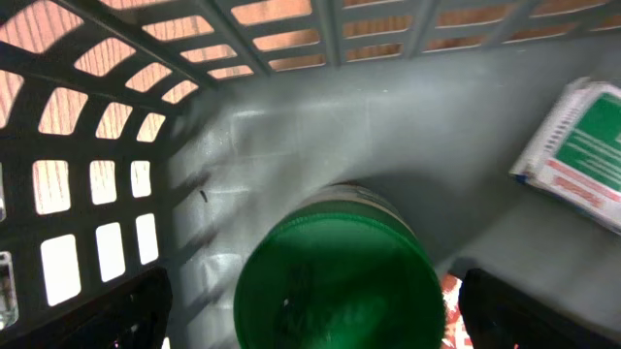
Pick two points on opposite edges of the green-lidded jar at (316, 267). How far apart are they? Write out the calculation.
Physical size ≈ 5.6 cm
Edge pixels: (245, 267), (432, 267)
Size in pixels = 432 - 245 = 187 px
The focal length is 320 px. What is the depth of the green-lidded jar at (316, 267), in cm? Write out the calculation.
Distance = focal length · physical size / size in pixels = 320 · 5.6 / 187 = 9.6 cm
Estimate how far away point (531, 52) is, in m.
0.157
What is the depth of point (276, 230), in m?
0.098
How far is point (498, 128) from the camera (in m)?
0.164
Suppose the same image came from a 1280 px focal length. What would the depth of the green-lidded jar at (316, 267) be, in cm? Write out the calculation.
Distance = focal length · physical size / size in pixels = 1280 · 5.6 / 187 = 38.3 cm
